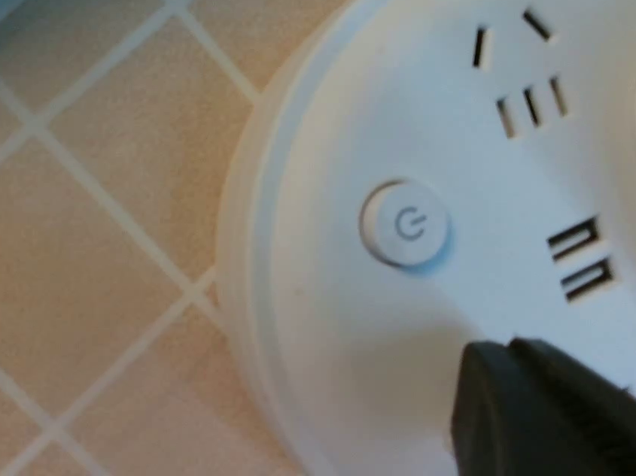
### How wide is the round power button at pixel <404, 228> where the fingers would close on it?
16 mm.

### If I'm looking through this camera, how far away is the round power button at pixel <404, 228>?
122 mm.

